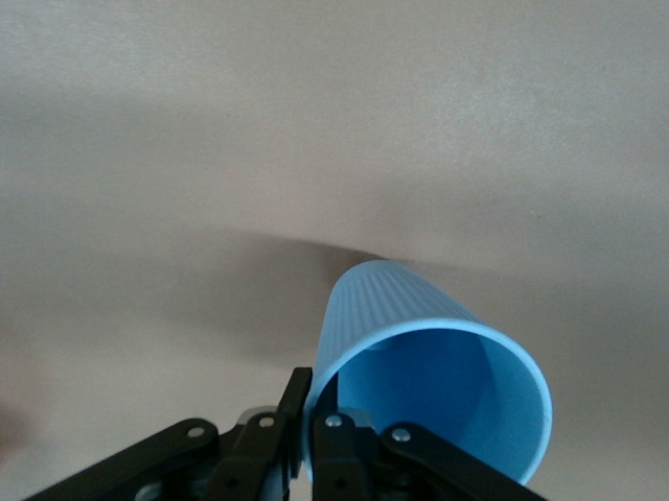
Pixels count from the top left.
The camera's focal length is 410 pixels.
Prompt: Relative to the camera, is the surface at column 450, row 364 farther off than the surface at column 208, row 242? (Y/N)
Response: N.

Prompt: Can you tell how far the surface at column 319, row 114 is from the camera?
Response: 20.8 cm.

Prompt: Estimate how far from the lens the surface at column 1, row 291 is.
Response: 22.8 cm.

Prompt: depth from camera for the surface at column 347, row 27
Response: 19.6 cm.

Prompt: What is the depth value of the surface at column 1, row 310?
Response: 23.1 cm.

